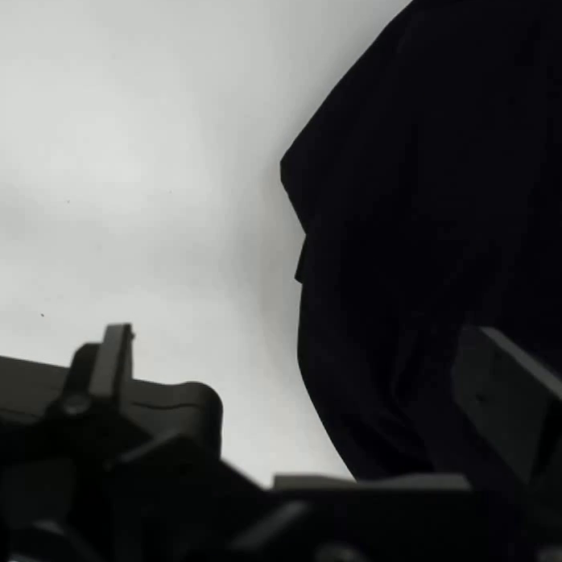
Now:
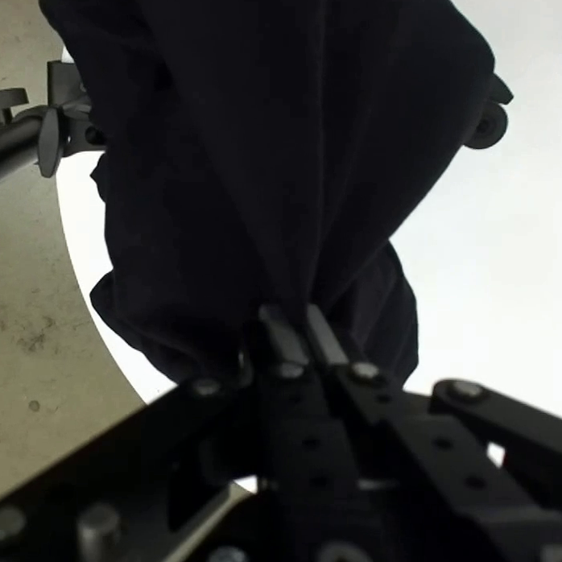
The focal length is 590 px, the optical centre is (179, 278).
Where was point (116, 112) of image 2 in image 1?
moved
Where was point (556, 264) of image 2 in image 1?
out of view
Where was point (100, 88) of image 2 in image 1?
moved
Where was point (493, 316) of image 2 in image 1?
out of view
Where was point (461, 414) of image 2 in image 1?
on the gripper
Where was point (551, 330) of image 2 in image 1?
out of view
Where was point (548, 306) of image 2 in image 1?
out of view
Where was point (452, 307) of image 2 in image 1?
out of view
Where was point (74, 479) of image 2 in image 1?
on the gripper
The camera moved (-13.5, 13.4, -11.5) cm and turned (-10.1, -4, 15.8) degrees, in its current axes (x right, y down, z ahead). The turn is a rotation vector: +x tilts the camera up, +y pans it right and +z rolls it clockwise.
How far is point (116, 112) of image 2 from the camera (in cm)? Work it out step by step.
Match in image 1: it moved, so can't triangulate
Depth by eye ≈ 21.1 cm
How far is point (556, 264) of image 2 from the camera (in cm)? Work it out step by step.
Match in image 1: out of view, so can't triangulate
Depth by eye ≈ 58.9 cm
